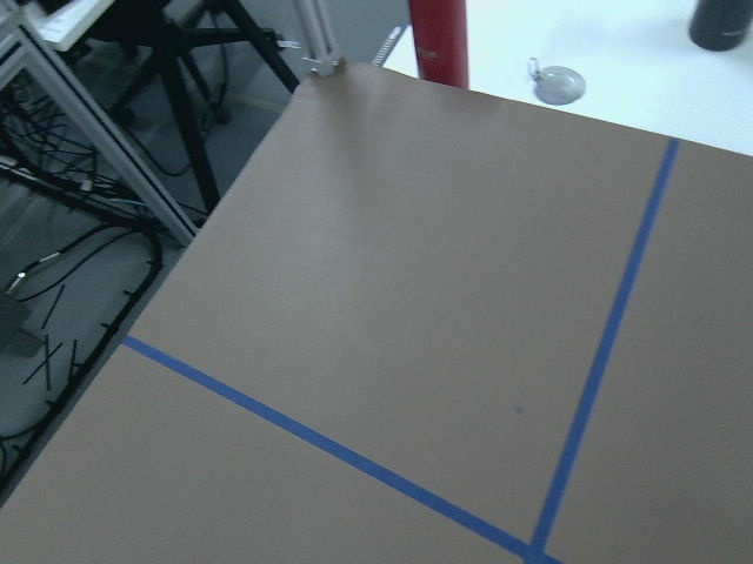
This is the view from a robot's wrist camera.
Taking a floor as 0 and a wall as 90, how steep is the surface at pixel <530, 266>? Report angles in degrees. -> 0
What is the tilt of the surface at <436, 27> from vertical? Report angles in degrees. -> 3
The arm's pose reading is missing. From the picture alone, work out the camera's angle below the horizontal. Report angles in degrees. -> 62
